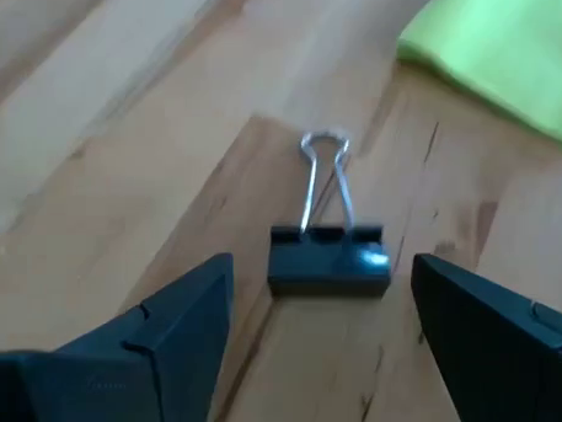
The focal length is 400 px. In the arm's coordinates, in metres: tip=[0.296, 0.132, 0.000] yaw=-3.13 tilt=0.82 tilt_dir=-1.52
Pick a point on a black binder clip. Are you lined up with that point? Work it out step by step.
Black binder clip: at (328, 261)
Where the gripper would land if lowered straight down: (329, 269)
Offset right in the picture ≈ 0.000 m
Offset up in the picture ≈ 0.002 m
Picture right, in the arm's axes = (cos(yaw), sin(yaw)) = (cos(-3.13), sin(-3.13)) = (-1.000, -0.012)
Picture up, in the arm's axes = (-sin(yaw), cos(yaw)) = (0.012, -1.000)
Move = offset right · picture right + offset up · picture up = 0.000 · (-1.000, -0.012) + 0.002 · (0.012, -1.000) = (0.000, -0.002) m
Target = tip + move = (0.296, 0.132) + (0.000, -0.002) = (0.296, 0.130) m
Distance to move = √(0.000² + (-0.002)²) = 0.002 m
Lined up (within 0.02 m)? 0.002 < 0.02, so yes
